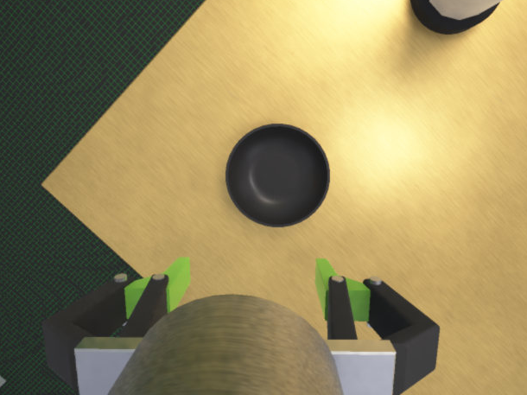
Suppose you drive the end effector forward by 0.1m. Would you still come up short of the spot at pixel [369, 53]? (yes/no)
yes
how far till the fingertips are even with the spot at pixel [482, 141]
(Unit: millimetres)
228mm
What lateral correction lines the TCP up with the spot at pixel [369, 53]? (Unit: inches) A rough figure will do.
right 5in
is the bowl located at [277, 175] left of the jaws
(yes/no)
no
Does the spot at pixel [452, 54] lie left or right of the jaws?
right
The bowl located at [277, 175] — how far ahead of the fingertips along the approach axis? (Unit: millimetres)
229mm
